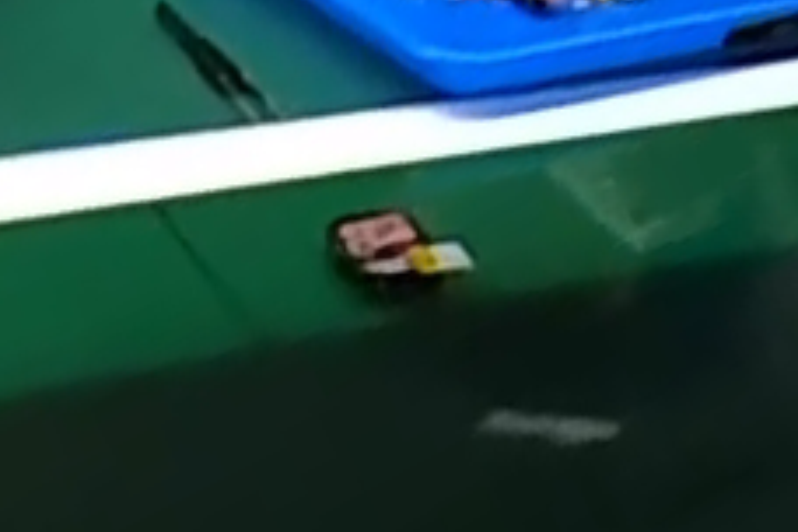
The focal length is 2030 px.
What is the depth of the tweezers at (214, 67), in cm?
89.4
